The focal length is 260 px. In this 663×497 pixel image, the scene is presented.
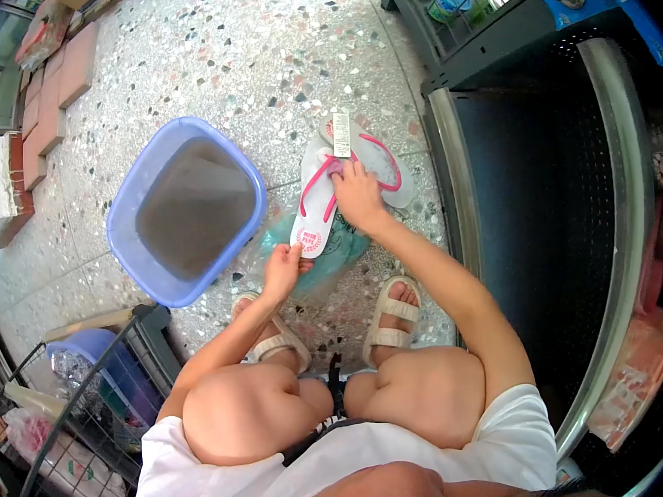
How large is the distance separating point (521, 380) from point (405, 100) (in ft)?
1.88

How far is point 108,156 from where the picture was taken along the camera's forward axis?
498 mm

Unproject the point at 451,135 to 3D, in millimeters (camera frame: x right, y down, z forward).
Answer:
(215, -201, 403)

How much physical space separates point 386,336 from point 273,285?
27.9 centimetres

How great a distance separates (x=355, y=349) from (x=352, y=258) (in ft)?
0.84

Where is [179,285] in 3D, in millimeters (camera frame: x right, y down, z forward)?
(-336, 82, 512)

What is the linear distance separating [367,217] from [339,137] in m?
0.19

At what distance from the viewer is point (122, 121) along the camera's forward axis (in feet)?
1.58

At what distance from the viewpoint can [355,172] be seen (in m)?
0.46

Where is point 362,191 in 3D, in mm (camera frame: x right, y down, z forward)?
(54, -97, 440)

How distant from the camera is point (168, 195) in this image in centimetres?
55.8

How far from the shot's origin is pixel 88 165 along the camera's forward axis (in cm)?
49.3

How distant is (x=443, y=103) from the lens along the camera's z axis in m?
0.39

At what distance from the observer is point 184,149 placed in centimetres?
57.1

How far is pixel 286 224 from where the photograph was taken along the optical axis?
1.703 ft

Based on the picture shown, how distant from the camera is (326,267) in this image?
54.9 centimetres

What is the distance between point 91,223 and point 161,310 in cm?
37.0

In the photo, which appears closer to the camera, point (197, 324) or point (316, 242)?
point (316, 242)

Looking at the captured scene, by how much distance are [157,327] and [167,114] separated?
52.6cm
